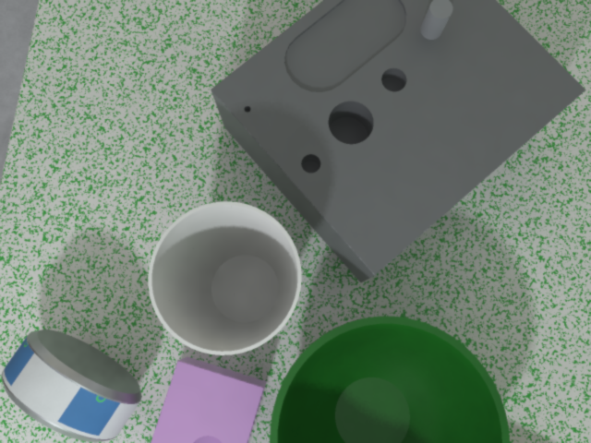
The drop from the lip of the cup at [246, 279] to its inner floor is 0.121 m.
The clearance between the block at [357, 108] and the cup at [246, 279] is 0.030 m.
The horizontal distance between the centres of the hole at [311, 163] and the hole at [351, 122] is 0.039 m.
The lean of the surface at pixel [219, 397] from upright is 90°.
